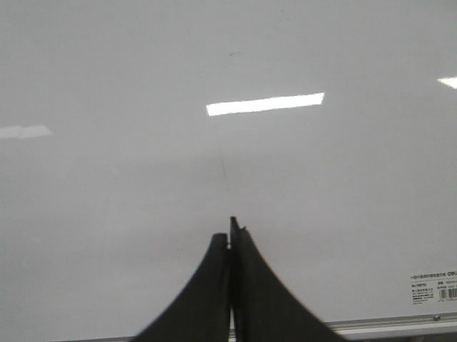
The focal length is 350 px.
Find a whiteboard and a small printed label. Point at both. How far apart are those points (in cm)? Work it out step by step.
Whiteboard: at (108, 214), depth: about 32.0 cm
Small printed label: at (435, 288), depth: about 31.0 cm
Offset across the image: about 29.8 cm
Depth offset = 32.0 - 31.0 = 1.0 cm
Total distance = sqrt(offset across the image^2 + depth offset^2) = sqrt(29.8^2 + 1.0^2) = 29.8 cm
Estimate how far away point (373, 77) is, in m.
0.29
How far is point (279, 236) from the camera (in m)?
0.31
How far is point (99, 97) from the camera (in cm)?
31.5
